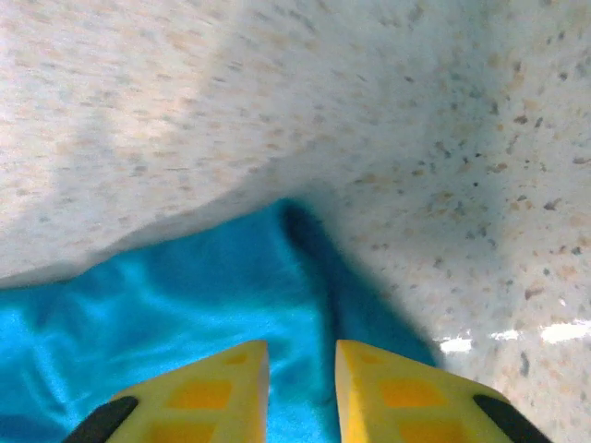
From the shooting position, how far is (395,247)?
0.114 m

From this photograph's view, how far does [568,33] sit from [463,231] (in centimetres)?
5.3

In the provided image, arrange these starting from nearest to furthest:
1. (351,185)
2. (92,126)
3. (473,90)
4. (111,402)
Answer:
(111,402) < (473,90) < (351,185) < (92,126)

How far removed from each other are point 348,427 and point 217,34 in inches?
4.61

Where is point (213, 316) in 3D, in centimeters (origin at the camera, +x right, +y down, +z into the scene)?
(-3.0, 3.3, 13.1)

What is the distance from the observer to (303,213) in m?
0.123

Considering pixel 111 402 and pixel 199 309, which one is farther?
pixel 199 309

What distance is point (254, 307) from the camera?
125 millimetres

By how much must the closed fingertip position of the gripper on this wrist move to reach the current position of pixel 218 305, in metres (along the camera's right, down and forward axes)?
(-0.030, -0.005, 0.037)

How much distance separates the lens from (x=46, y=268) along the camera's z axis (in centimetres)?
19.0

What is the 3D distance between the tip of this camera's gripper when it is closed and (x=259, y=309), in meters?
0.035

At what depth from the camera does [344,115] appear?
4.25 inches

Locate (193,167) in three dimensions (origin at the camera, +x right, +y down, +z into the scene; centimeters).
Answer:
(-3.9, -2.2, 13.5)

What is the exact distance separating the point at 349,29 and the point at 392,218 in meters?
0.056

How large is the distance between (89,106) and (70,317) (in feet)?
0.306

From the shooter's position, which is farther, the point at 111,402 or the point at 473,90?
the point at 473,90

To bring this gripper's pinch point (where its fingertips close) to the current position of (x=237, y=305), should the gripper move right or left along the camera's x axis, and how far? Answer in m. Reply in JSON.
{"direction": "left", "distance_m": 0.022}

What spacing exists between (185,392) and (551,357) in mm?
104

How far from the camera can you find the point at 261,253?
12.2 cm

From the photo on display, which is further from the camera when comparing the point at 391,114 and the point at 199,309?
the point at 199,309

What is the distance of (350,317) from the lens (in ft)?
0.379

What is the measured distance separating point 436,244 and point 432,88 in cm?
4.5

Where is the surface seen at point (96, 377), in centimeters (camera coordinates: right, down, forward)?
(-9.3, 7.1, 16.5)

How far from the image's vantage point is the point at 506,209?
0.099 metres

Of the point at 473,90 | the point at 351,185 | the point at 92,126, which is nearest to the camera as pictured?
the point at 473,90

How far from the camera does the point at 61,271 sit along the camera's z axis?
0.611 ft

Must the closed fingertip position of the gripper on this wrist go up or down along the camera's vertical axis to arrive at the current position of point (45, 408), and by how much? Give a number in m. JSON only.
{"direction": "down", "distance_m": 0.065}
